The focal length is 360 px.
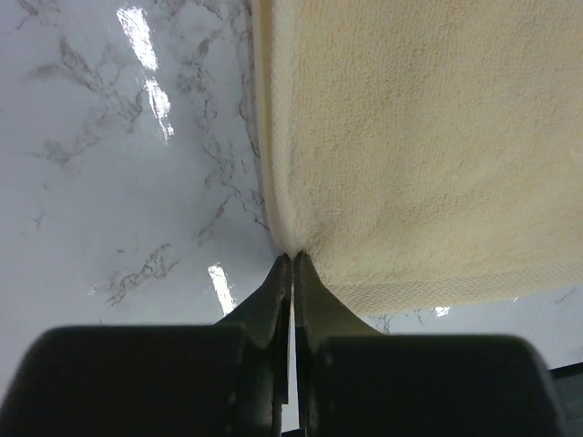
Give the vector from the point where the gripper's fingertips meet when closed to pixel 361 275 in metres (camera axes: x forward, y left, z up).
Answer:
(0.001, -0.029, -0.005)

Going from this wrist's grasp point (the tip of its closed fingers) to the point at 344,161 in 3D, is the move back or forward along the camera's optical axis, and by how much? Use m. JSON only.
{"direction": "back", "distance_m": 0.027}

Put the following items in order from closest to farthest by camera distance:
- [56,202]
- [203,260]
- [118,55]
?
1. [118,55]
2. [56,202]
3. [203,260]

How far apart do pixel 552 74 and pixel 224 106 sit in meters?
0.11

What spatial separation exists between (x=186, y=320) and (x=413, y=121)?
12.6 centimetres

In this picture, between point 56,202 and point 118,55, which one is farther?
point 56,202

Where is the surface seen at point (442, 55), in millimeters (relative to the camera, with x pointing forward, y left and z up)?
(108, -44, 50)

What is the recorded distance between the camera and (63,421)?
2.9cm

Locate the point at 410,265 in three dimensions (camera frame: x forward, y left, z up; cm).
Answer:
(15.1, -4.8, -1.9)

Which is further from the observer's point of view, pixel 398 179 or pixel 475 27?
pixel 398 179

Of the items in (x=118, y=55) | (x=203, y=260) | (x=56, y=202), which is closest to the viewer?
(x=118, y=55)

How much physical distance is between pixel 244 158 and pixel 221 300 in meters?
0.07

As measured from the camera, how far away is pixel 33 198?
4.68 inches

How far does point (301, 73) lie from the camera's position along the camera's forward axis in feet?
0.35

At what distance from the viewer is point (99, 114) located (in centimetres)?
10.8

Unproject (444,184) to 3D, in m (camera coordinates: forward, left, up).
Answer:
(0.132, -0.055, 0.013)

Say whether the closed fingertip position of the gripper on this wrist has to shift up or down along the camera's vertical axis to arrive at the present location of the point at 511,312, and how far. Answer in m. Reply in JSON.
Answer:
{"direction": "down", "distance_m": 0.034}

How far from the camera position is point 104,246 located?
0.437 feet

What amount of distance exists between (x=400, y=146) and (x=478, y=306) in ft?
0.39

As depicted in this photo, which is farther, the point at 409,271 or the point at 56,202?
the point at 409,271

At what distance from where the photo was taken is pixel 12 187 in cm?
11.5

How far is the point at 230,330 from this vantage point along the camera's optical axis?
36 millimetres

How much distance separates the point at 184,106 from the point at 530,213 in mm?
139

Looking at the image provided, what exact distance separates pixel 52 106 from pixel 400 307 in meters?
0.16

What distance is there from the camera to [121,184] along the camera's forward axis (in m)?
0.12

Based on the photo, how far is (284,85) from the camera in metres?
0.11

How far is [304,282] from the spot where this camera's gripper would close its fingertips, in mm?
36
